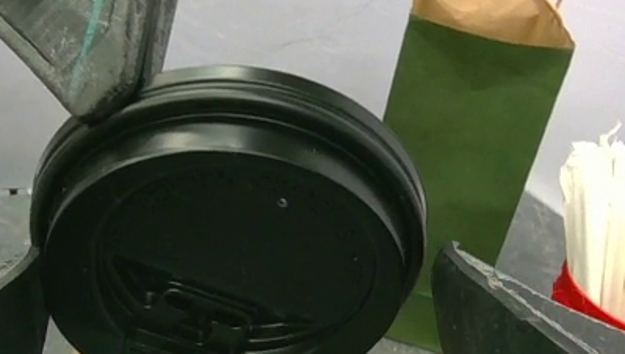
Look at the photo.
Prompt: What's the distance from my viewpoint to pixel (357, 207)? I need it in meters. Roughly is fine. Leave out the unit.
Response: 0.13

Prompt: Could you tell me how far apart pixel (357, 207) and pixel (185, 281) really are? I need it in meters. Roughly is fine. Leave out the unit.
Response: 0.04

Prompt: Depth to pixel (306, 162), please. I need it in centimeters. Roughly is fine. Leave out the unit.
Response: 12

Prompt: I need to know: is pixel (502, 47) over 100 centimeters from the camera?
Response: no

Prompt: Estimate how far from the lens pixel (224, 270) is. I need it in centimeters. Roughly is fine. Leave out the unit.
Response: 14

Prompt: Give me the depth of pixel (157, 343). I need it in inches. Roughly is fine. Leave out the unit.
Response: 6

